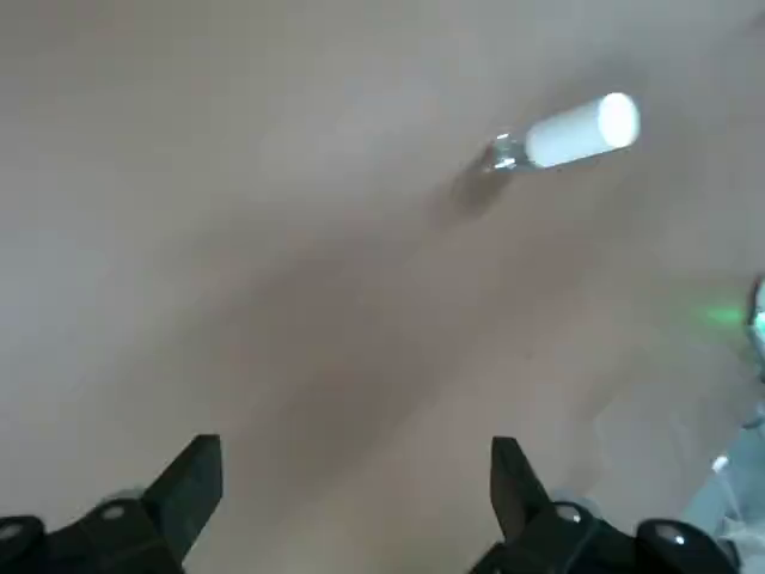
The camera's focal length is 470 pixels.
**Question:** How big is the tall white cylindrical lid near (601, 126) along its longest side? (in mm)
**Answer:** 132 millimeters

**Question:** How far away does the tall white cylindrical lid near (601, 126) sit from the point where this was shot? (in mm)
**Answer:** 510 millimeters

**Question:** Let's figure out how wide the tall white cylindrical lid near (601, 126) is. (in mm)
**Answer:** 56 millimeters

